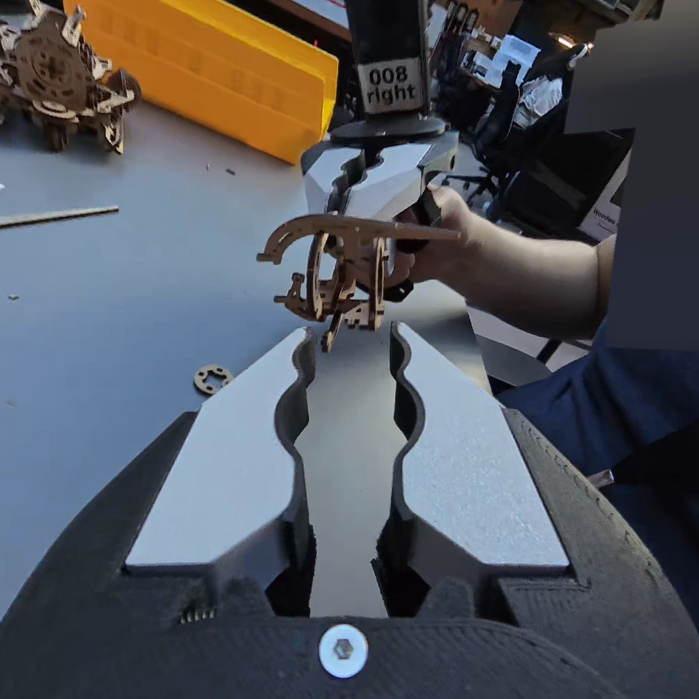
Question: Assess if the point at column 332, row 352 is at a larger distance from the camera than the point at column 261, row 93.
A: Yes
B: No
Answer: B

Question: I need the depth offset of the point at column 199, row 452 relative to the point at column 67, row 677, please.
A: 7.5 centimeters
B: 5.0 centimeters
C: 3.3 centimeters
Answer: C

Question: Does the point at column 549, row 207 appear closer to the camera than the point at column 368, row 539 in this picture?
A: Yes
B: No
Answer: B

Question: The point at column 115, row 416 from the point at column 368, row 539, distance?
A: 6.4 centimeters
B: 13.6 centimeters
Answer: B

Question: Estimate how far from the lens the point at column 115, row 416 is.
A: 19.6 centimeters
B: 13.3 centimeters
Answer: A

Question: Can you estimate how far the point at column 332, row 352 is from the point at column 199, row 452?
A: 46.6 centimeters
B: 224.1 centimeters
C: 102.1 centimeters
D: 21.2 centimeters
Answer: D

